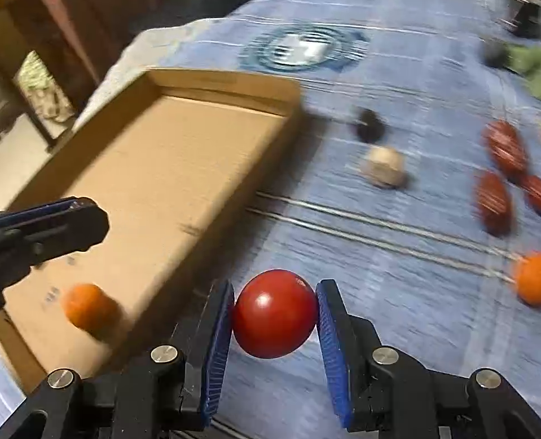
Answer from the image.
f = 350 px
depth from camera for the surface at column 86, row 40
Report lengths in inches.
34.6 inches
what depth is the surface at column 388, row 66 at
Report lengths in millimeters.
316 millimeters
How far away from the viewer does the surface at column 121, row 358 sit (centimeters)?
17.1 centimeters
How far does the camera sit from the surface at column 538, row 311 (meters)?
0.153 meters
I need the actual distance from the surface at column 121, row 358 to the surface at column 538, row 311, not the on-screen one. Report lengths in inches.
9.5 inches
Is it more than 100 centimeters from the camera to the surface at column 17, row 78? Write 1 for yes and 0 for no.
1
